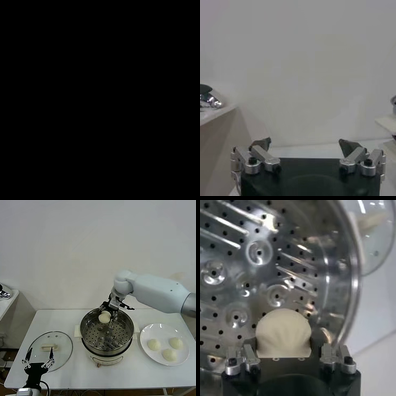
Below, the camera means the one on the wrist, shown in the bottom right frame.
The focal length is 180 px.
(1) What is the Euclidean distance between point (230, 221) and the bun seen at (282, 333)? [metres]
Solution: 0.172
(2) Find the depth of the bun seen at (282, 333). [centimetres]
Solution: 22.4
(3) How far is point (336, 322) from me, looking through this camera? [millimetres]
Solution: 288
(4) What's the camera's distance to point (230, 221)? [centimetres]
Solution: 24.1
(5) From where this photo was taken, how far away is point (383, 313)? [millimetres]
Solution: 612
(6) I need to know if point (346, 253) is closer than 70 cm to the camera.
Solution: Yep.
